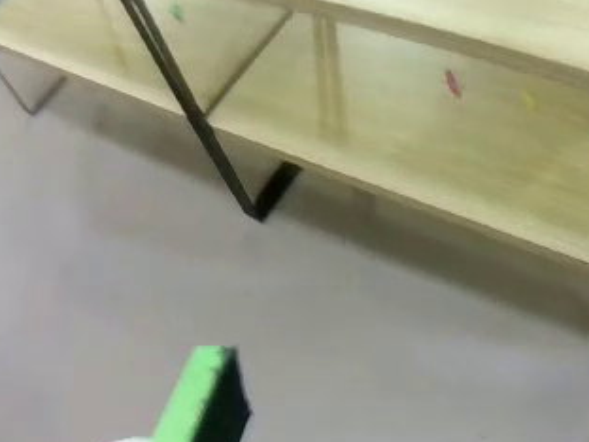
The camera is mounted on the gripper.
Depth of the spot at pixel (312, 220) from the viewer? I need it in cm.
69.9 cm
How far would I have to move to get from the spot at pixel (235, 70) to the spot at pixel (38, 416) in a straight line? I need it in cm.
40.7 cm
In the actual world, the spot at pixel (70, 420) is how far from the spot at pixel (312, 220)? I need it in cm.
32.6 cm
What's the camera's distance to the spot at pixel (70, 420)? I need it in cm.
65.7 cm
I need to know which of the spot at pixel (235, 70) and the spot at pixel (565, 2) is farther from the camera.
the spot at pixel (235, 70)
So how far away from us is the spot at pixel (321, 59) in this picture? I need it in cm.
58.9 cm
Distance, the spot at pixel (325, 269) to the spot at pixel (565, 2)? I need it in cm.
39.9 cm
